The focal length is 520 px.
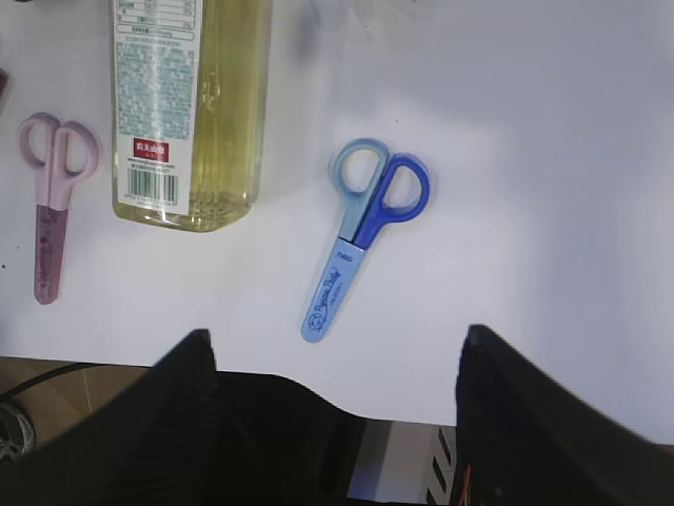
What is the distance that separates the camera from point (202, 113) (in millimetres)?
231

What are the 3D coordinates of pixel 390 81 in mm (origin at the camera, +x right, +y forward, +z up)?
(26, 264, 77)

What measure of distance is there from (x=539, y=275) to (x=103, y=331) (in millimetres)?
277

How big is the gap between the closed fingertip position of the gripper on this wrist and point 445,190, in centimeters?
16.7

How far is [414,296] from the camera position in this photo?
0.290 metres

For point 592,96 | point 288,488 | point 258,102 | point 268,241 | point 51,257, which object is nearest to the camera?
point 592,96

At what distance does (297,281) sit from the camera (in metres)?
0.305

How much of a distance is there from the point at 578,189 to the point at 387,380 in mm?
150

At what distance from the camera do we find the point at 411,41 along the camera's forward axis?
0.257 meters

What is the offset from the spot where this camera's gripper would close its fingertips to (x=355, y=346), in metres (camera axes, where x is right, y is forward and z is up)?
(0.011, 0.186, -0.042)

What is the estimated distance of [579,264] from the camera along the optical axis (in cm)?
26.4

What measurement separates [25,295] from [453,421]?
0.294 m

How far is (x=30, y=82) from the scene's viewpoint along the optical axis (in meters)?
0.315

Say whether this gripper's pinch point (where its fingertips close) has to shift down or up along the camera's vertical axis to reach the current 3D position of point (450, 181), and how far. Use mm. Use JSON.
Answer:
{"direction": "up", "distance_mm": 52}

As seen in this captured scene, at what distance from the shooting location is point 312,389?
1.055 feet

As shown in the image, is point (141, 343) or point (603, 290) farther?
point (141, 343)

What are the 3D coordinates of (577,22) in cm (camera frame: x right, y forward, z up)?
(10.9, 23.8, 9.6)

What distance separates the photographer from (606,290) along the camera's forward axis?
0.264 m

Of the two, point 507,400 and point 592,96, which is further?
point 592,96

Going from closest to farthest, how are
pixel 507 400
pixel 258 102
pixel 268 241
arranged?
pixel 507 400, pixel 258 102, pixel 268 241

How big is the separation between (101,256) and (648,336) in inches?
12.58

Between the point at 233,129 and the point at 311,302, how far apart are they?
0.110 meters

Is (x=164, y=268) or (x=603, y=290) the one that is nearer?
(x=603, y=290)

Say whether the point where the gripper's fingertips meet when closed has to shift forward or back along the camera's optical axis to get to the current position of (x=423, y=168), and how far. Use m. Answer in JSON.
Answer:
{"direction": "forward", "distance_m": 0.148}

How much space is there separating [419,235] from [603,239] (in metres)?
0.090

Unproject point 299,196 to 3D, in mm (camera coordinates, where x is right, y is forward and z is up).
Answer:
(-23, 292, 21)

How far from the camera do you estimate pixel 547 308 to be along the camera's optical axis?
27.3 centimetres
